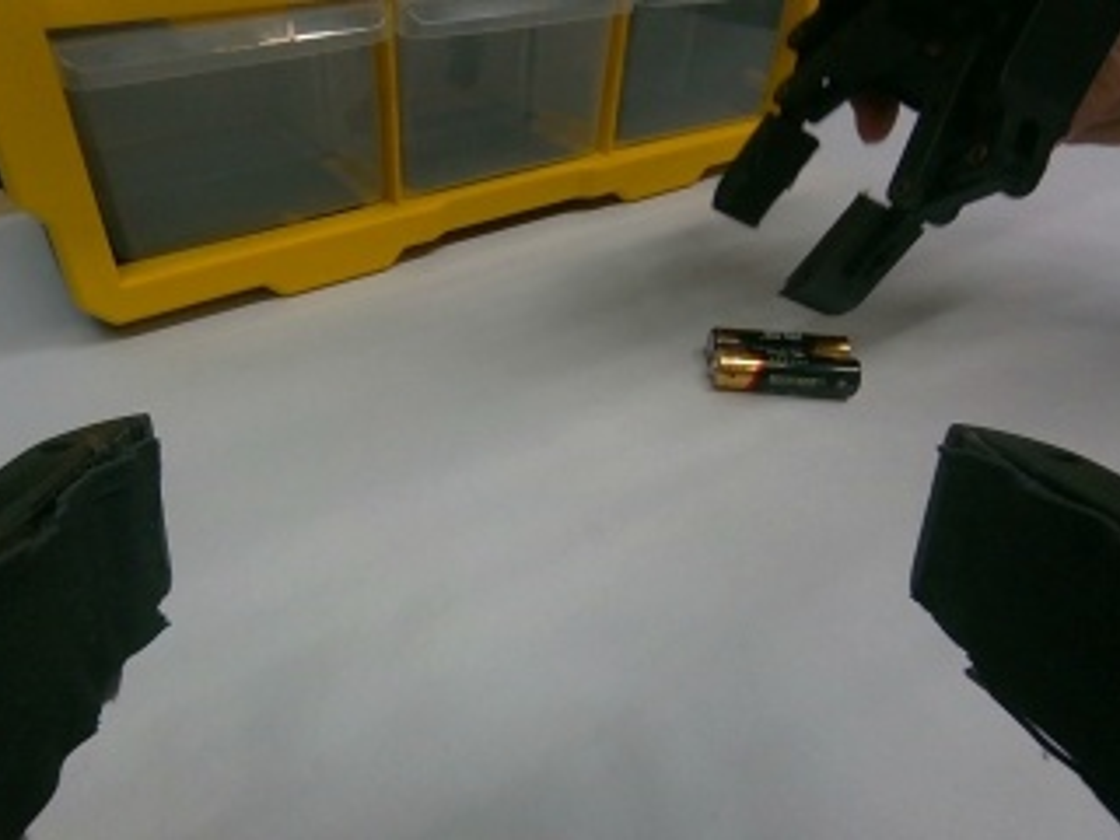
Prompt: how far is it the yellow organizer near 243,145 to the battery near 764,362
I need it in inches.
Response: 8.2 inches

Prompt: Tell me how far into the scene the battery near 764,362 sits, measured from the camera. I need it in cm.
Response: 27.0 centimetres

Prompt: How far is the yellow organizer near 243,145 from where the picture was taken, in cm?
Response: 28.7 centimetres

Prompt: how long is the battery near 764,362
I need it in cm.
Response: 5.2 centimetres

